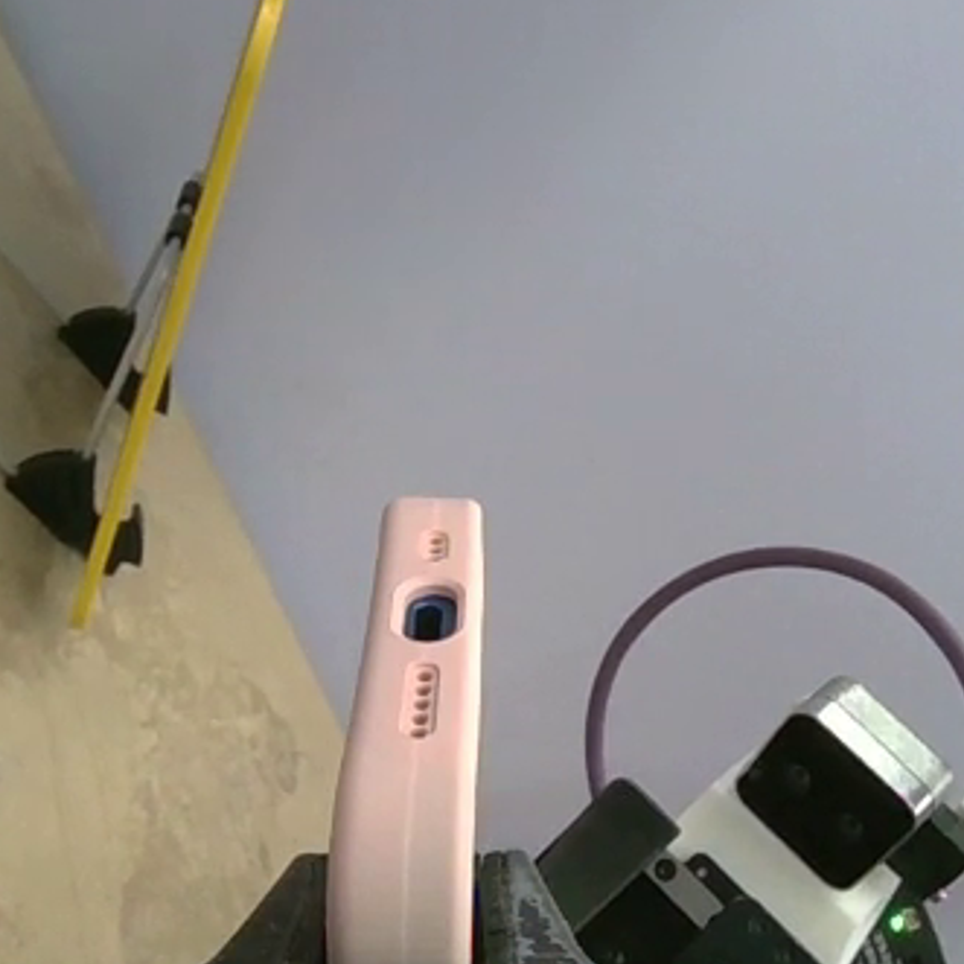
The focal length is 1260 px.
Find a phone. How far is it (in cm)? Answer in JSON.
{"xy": [403, 811], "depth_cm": 10.9}
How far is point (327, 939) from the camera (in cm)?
10.7
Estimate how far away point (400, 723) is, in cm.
11.6
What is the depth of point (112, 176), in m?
0.83
